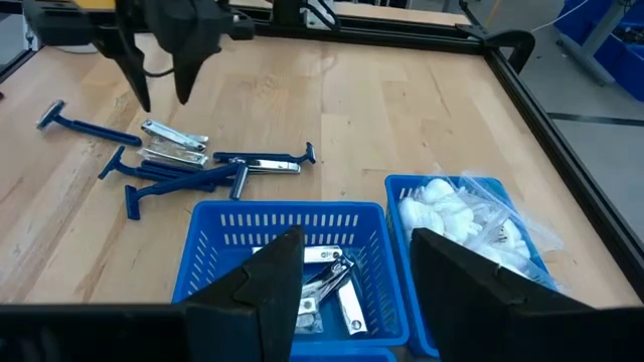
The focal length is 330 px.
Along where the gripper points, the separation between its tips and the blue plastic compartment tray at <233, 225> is 0.15 meters.
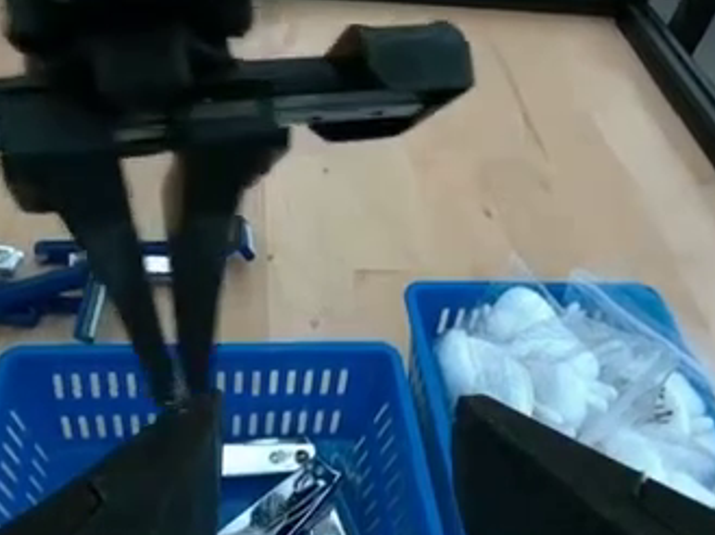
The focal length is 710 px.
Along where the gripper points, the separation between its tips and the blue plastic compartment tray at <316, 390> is 0.16 meters.
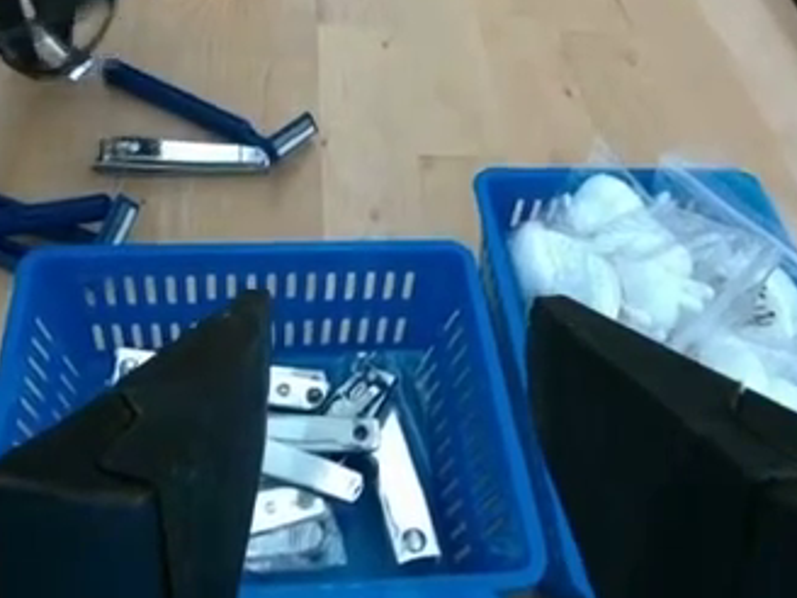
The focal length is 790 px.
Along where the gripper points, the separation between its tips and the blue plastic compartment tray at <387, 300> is 0.16 meters.
